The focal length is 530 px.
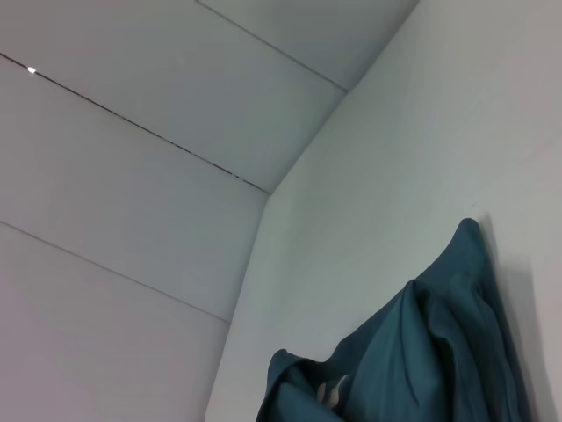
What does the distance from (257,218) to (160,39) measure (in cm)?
46.5

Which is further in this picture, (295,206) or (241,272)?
(241,272)

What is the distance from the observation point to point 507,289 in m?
0.38

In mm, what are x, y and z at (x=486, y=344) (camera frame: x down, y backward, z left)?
(83, -340, -127)

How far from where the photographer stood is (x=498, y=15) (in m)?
0.60

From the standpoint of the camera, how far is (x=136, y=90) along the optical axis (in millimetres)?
1177

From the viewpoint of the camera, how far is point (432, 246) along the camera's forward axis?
50.2cm

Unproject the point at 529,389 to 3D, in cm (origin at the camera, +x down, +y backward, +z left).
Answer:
(10.5, -32.0, -14.5)

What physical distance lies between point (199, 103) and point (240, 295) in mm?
431

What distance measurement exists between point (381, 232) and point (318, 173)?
417 millimetres

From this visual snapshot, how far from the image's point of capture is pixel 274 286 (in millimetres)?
934

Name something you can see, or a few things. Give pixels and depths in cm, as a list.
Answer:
- shirt [421, 360]: 34.3 cm

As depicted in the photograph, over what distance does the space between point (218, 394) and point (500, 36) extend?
2.378 feet

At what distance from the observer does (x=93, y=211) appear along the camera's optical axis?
111.1cm

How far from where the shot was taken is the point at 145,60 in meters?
1.12

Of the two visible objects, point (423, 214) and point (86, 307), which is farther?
point (86, 307)

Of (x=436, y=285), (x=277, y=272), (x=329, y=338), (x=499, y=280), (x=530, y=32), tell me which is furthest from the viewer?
(x=277, y=272)

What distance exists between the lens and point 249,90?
1.13 m
